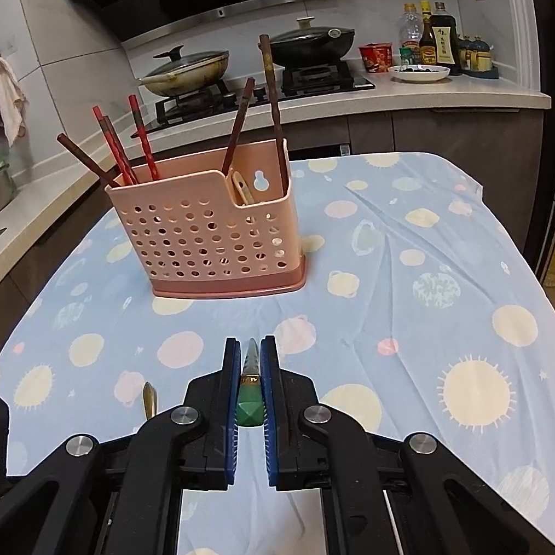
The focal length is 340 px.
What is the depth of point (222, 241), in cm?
33.1
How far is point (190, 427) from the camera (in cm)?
7.2
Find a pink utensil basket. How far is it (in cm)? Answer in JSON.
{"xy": [199, 244], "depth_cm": 33.8}
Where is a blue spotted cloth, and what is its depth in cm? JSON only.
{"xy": [421, 321], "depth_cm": 28.1}
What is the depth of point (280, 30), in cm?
111.3
